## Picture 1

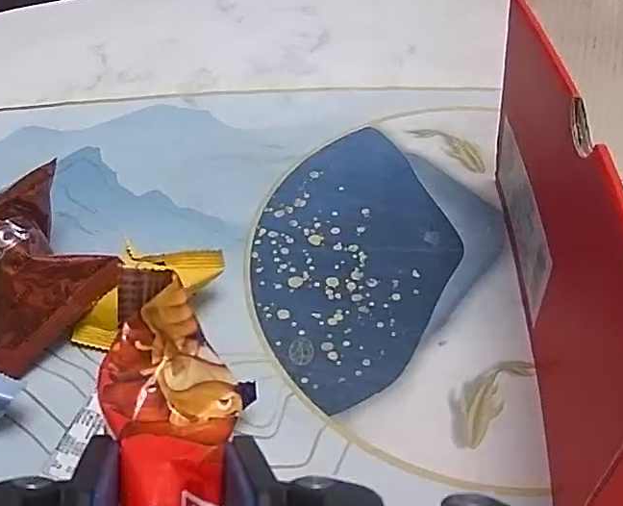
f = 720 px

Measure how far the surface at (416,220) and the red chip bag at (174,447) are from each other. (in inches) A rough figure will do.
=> About 10 inches
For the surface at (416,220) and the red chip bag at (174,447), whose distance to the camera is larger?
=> The surface at (416,220)
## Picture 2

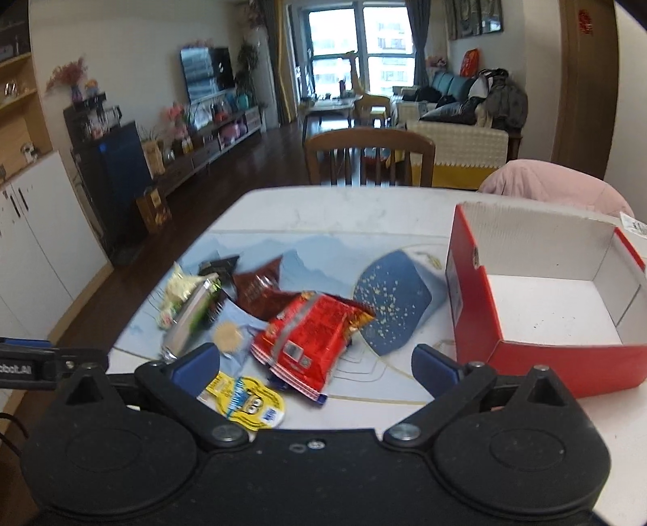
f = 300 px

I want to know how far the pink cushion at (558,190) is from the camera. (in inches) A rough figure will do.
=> About 24 inches
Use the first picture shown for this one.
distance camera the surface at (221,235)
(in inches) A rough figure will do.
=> About 14 inches
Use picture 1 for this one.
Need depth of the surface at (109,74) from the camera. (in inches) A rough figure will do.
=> About 19 inches
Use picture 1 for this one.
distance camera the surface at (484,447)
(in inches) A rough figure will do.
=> About 10 inches
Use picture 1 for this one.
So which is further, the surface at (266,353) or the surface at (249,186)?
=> The surface at (249,186)
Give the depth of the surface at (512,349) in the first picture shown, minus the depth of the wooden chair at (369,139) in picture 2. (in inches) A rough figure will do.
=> -26 inches
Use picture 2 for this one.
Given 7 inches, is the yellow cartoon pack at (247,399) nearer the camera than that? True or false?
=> False
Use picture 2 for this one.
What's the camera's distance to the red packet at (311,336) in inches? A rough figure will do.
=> About 11 inches
